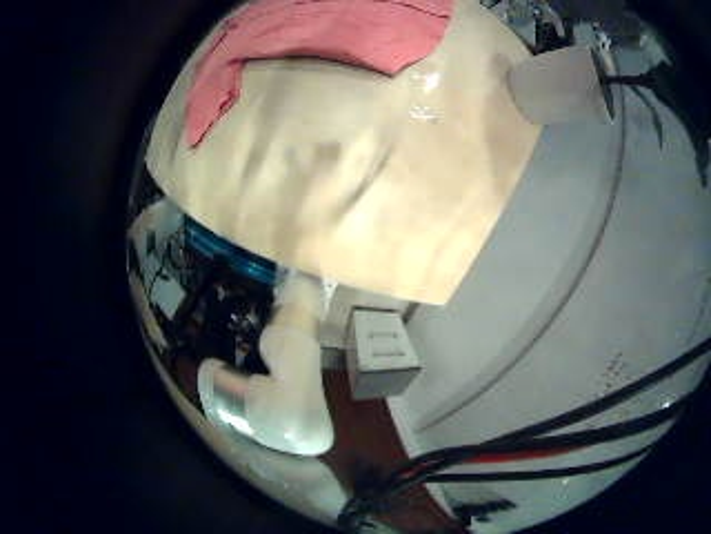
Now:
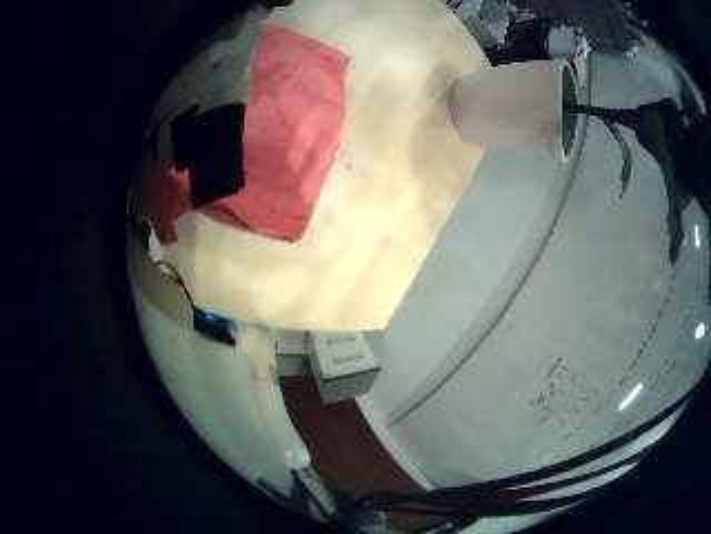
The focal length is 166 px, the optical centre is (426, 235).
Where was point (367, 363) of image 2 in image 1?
[407, 362]
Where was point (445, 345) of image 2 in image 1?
[495, 345]
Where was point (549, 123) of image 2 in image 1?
[591, 87]
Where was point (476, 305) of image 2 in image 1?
[533, 300]
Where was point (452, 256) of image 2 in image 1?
[507, 250]
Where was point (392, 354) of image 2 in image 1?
[436, 354]
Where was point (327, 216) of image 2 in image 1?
[411, 161]
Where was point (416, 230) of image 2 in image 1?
[487, 193]
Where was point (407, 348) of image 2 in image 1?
[452, 348]
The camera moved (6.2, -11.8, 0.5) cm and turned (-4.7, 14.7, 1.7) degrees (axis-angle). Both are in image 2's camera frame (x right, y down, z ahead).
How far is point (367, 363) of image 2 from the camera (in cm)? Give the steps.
Same point in image 1: (407, 362)
Lens distortion: too large to triangulate
Depth by eye ≈ 90.2 cm
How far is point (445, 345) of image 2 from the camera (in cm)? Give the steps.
Same point in image 1: (495, 345)
Lens distortion: too large to triangulate
Depth by eye ≈ 79.0 cm
